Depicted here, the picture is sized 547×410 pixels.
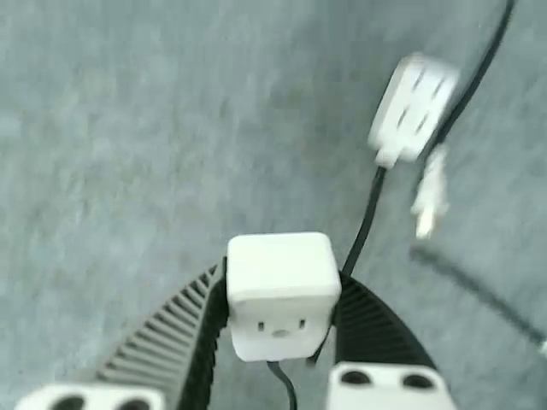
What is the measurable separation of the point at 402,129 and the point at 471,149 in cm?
4.5

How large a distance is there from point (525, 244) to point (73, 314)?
268 millimetres

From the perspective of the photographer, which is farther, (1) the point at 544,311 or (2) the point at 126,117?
(1) the point at 544,311

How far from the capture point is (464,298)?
0.785 feet

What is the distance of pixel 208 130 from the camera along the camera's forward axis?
211mm

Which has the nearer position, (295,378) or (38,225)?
(38,225)

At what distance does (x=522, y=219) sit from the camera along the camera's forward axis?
23.0 centimetres

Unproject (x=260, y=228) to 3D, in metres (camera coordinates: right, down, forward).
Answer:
(-0.003, 0.015, 0.223)

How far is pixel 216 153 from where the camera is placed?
0.213m

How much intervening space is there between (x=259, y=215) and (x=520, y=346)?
0.619 feet

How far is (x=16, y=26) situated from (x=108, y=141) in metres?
0.071

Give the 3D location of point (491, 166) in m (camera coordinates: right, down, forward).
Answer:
(0.130, -0.020, 0.225)

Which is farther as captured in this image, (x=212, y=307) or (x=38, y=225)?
(x=38, y=225)

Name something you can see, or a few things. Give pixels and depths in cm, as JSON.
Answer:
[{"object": "cube socket", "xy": [280, 294], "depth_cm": 10.8}]

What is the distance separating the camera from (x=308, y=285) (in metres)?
0.108

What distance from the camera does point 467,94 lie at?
0.722 feet

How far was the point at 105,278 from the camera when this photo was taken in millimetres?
221

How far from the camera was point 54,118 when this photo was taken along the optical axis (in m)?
0.204
